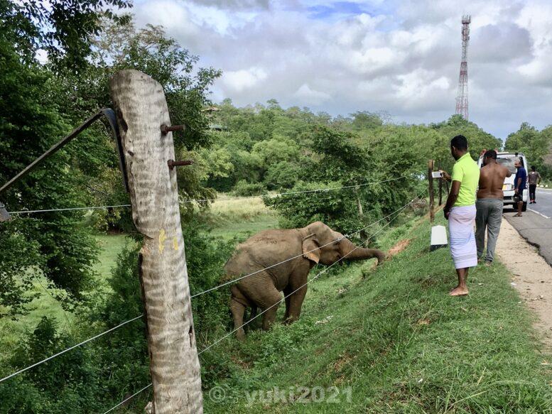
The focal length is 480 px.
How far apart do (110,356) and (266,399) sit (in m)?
2.79

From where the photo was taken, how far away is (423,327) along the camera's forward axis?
5691 millimetres

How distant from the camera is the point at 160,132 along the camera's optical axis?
3573mm

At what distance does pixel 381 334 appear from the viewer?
5.86m

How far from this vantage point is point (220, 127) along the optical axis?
5524cm

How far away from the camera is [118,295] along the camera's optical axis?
8100 millimetres

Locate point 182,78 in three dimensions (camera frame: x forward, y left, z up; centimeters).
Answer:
(1536, 297, 408)

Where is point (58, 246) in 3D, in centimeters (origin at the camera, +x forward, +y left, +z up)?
(980, 441, -79)

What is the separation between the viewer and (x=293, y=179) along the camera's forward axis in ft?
102

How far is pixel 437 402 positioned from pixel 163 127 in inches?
127

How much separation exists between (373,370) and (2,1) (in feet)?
26.6

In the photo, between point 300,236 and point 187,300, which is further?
point 300,236

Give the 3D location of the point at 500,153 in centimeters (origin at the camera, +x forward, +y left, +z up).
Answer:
(1846, -852, 202)

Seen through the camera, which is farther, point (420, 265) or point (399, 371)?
point (420, 265)

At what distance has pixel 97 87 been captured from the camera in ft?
44.6

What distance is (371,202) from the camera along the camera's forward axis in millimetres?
23750

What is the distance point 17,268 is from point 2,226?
0.82 meters

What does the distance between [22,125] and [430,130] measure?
53588mm

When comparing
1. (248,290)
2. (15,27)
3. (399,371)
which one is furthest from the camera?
(248,290)

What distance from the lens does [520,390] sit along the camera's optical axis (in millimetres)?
4014

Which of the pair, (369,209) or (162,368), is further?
(369,209)

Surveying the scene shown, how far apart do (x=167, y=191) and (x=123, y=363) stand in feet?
15.9

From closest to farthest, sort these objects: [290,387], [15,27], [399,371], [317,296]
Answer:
[399,371] → [290,387] → [15,27] → [317,296]
